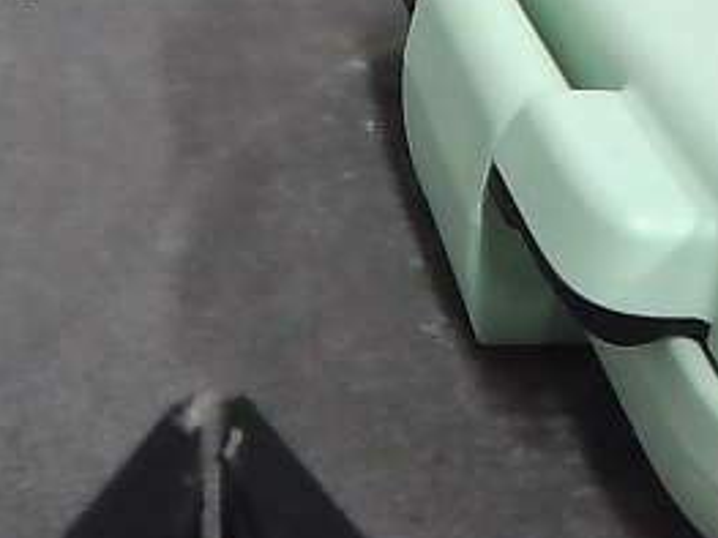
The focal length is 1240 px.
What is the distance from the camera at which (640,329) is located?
0.777ft

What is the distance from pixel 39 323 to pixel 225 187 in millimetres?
77

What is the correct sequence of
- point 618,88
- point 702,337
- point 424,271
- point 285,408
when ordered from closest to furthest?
point 702,337
point 618,88
point 285,408
point 424,271

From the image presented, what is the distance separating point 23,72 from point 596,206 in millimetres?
223

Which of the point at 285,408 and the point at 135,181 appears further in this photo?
the point at 135,181

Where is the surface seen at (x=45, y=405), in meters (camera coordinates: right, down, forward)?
(-0.071, 0.031, 0.280)

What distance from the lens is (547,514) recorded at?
0.911 ft

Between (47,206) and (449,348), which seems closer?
(449,348)

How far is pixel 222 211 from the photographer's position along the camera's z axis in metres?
0.35

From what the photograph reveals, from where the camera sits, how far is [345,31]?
438 millimetres

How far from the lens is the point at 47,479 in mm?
265

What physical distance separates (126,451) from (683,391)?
0.381ft

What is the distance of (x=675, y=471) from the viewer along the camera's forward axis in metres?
0.25

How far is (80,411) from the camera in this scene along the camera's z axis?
0.28m

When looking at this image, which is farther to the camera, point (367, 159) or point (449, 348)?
point (367, 159)

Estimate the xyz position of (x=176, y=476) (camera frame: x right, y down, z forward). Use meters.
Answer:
(-0.015, 0.017, 0.103)

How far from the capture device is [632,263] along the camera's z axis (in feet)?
0.76

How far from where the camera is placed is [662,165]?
241mm

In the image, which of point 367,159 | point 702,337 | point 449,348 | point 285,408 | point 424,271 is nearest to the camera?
point 702,337

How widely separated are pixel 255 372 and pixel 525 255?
0.07 m

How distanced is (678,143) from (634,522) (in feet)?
0.28

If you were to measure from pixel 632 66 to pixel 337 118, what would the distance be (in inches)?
5.53

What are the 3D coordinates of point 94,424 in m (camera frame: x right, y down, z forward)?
(-0.059, 0.035, 0.278)
